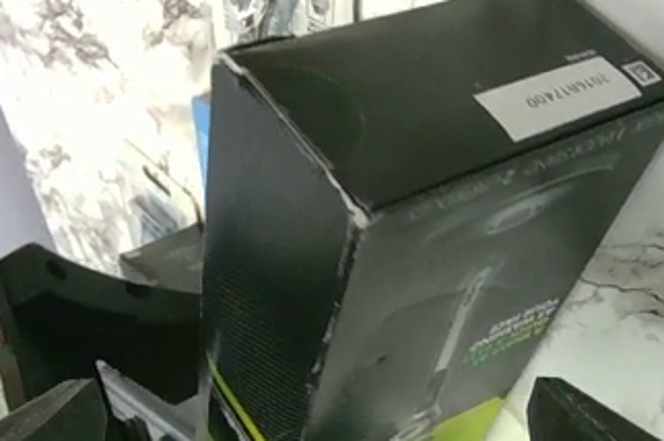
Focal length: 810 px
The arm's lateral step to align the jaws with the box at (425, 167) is 2.2 centimeters to the right.
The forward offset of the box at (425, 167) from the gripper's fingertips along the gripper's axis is 3.6 centimeters.
